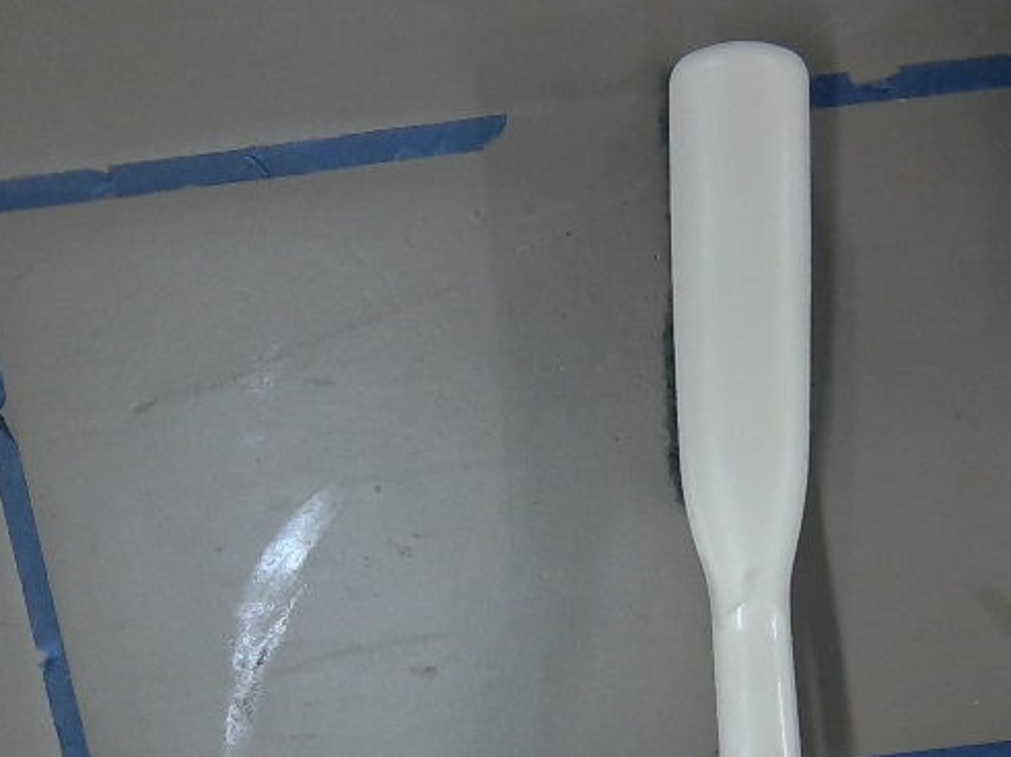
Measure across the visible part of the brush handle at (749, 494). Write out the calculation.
True size ≈ 3.4 cm
Edges: (686, 495), (803, 494)
Size in the image = √((803 − 686)² + (495 − 494)²) = 117 px
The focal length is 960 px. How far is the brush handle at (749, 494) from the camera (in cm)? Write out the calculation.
Distance = focal length × true size / size in the image = 960 × 3.4 / 117 = 27.9 cm
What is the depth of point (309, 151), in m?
0.31
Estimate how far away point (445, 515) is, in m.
0.33
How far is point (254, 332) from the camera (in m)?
0.32
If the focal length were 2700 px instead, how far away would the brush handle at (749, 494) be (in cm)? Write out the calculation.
Distance = focal length × true size / size in the image = 2700 × 3.4 / 117 = 78.5 cm
